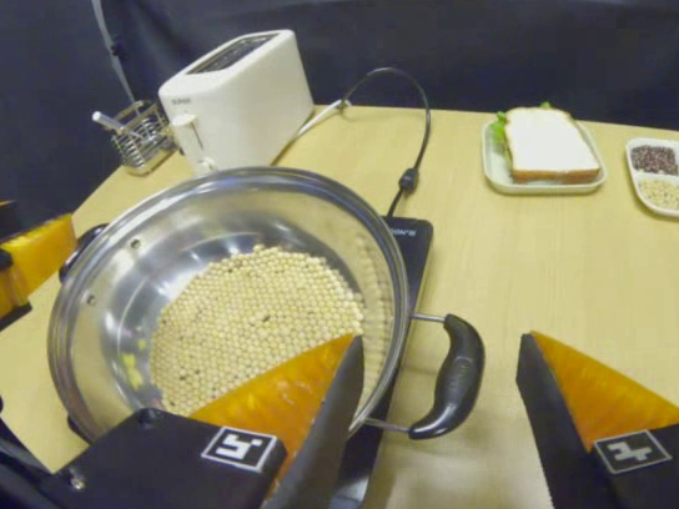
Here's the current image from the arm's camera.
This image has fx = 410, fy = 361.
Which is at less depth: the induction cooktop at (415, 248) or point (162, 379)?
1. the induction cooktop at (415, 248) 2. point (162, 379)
2.
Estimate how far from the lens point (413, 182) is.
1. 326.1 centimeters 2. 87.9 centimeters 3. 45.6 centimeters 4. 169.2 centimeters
3.
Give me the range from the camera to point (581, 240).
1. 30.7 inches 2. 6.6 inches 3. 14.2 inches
3.
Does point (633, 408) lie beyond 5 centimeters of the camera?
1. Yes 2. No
1.
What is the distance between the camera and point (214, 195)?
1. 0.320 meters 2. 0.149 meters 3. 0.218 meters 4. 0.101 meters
1.
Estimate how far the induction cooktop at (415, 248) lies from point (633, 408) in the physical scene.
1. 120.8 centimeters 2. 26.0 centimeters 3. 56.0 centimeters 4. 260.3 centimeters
2.
